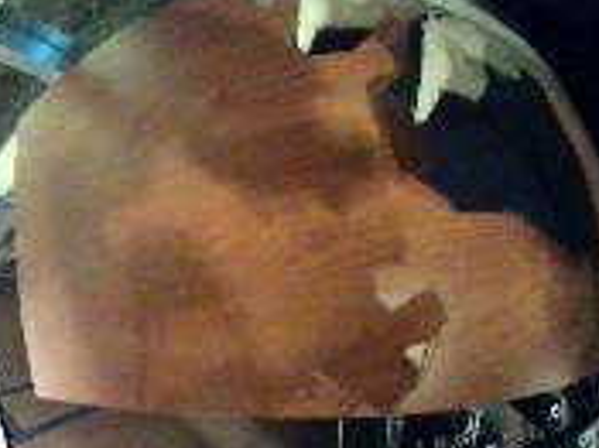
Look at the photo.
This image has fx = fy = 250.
Question: am i right that the point at (343, 247) is further from camera than the point at (189, 442)
A) No
B) Yes
Answer: A) No

Question: The point at (354, 244) is less than 60 cm from camera, true?
A) Yes
B) No
Answer: A) Yes

Question: Can you measure the point at (323, 203) to the point at (354, 244)?
A) 9.1 cm
B) 4.3 cm
Answer: B) 4.3 cm

Question: The point at (18, 374) is how far from the camera?
A) 43.1 cm
B) 91.6 cm
Answer: B) 91.6 cm

Question: For this image, determine the depth of the point at (172, 159).
A) 59.0 cm
B) 27.4 cm
C) 126.8 cm
Answer: B) 27.4 cm

Question: How far is the point at (323, 203) from me, looking through this camera?
A) 91.0 cm
B) 175.1 cm
C) 47.3 cm
D) 24.6 cm
Answer: D) 24.6 cm

Question: From this vantage point, how far off is the point at (121, 367)?
A) 10.4 cm
B) 21.2 cm
Answer: B) 21.2 cm

